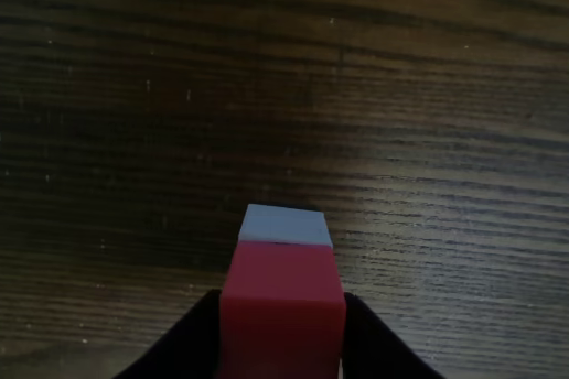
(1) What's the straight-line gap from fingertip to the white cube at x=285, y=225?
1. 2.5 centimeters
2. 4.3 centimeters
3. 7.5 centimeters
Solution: 1
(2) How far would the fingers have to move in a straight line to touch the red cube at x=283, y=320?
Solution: 2.5 centimeters
